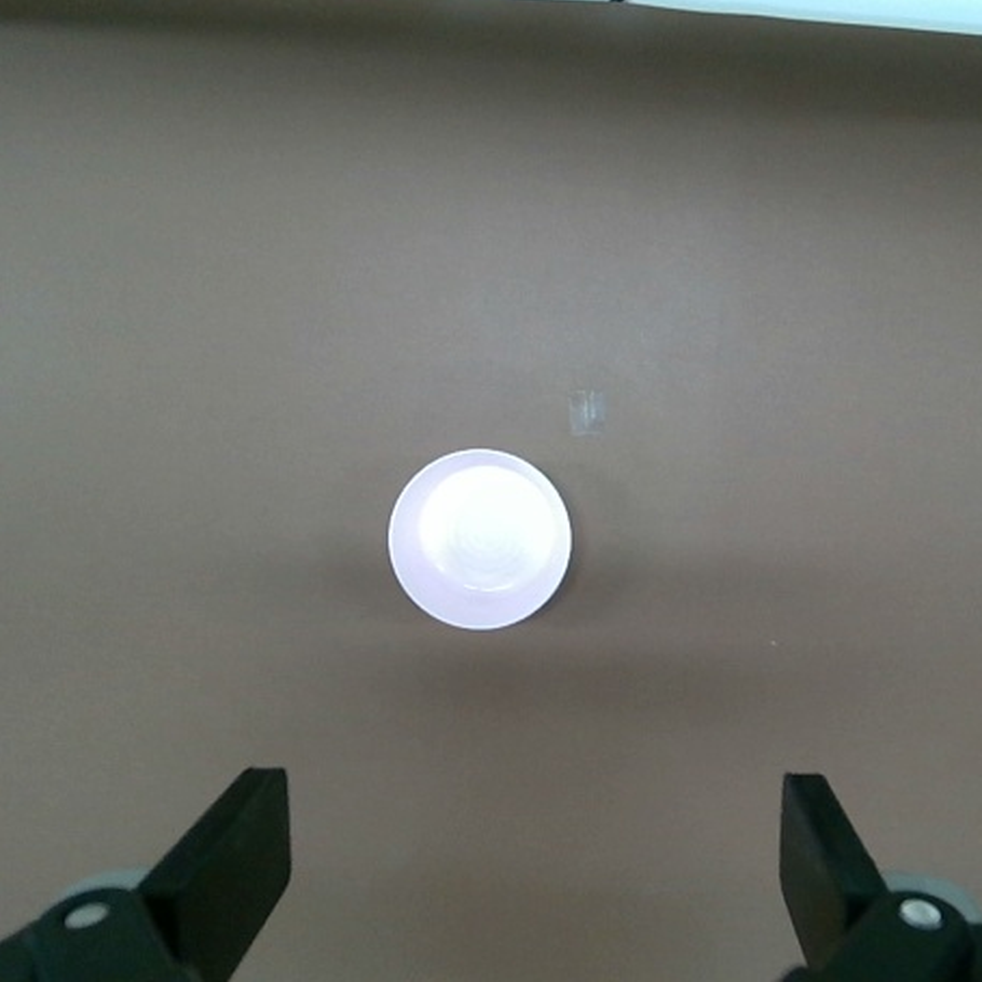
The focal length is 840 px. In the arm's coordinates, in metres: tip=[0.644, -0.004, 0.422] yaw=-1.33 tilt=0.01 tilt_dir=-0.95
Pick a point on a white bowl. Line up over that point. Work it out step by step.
White bowl: at (482, 523)
Going straight down, the gripper lands at: (570, 511)
Error right in the image ≈ -0.061 m
Error up in the image ≈ -0.007 m
Image right, in the arm's axes = (cos(yaw), sin(yaw)) = (cos(-1.33), sin(-1.33)) = (0.238, -0.971)
Image up, in the arm's axes = (-sin(yaw), cos(yaw)) = (0.971, 0.238)
Move = error right × image right + error up × image up = -0.061 × (0.238, -0.971) + (-0.007) × (0.971, 0.238) = (-0.021, 0.058) m
Target = tip + move = (0.644, -0.004) + (-0.021, 0.058) = (0.623, 0.054) m
Length of the move = √((-0.021)² + 0.058²) = 0.062 m
Already lined up (within 0.02 m)? 0.062 ≥ 0.02, so no
